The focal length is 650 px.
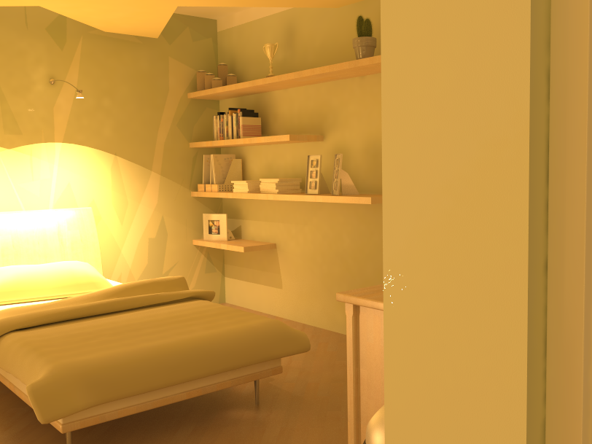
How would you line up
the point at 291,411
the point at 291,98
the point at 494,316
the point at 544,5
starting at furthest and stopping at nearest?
the point at 291,98 > the point at 291,411 > the point at 494,316 > the point at 544,5

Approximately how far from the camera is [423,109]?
124 centimetres

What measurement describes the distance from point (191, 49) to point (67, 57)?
1.02m

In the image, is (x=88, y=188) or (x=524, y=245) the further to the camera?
(x=88, y=188)

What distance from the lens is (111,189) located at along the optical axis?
4.95 m

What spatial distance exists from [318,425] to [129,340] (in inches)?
36.2

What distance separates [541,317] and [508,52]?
463mm

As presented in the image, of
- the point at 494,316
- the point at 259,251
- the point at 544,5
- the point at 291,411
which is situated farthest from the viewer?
the point at 259,251

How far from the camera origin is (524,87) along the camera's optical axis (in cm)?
107

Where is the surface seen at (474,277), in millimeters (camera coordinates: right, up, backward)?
(328, -102, -1178)

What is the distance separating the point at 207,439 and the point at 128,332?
0.60m

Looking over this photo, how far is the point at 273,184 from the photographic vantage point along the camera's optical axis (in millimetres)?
4529

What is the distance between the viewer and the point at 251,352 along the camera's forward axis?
9.59 ft

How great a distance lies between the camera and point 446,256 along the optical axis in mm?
1224

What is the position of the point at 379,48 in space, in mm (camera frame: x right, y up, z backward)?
(522, 1083, -4023)

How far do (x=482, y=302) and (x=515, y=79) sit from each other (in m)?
0.40

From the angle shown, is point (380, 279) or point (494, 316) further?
point (380, 279)

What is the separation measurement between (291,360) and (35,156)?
232 cm

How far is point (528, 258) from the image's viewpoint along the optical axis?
109 cm

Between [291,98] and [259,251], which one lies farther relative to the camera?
[259,251]

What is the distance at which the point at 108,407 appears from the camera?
257 cm

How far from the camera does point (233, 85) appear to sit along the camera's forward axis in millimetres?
4777

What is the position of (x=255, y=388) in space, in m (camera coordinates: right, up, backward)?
(-0.20, -0.81, -3.17)
